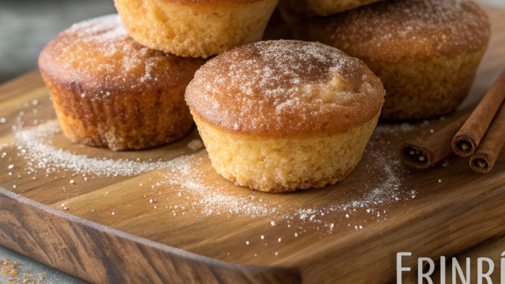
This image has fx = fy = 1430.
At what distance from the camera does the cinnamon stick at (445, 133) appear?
roughly 20.9 inches
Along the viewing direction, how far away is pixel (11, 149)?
roughly 21.2 inches
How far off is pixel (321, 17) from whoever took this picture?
roughly 22.0 inches
